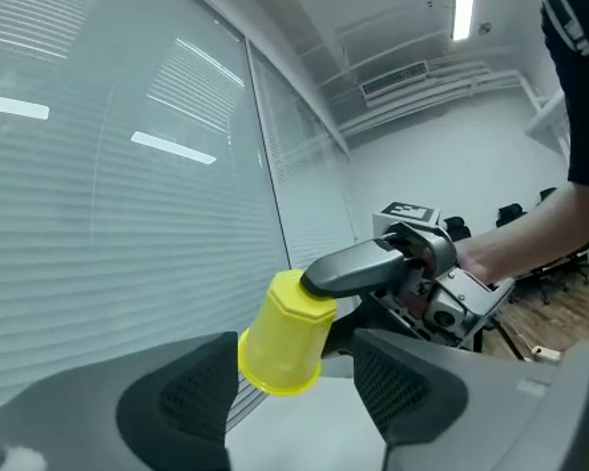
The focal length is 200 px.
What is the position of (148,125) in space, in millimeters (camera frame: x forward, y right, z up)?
(351, -323, 240)

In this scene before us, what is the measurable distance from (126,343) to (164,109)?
1.645ft

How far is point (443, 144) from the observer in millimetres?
2215

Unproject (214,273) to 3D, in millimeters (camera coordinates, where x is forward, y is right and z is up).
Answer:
(434, -181, -86)

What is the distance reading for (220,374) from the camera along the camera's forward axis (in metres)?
0.070

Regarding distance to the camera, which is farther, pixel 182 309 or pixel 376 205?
pixel 376 205

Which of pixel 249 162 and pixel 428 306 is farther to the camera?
pixel 249 162

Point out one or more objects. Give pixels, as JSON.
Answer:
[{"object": "yellow cup", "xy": [285, 335]}]

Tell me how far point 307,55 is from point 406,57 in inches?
53.23

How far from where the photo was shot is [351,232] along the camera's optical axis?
5.252ft

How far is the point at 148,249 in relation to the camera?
0.319m

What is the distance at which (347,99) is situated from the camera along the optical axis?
2.470 meters

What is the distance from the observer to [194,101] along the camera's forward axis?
1.563 ft

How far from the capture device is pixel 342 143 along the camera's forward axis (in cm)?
244.7

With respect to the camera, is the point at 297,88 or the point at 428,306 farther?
the point at 297,88

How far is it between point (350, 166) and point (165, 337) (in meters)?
2.817

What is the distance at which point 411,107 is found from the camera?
7.068ft

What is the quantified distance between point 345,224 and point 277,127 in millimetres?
872
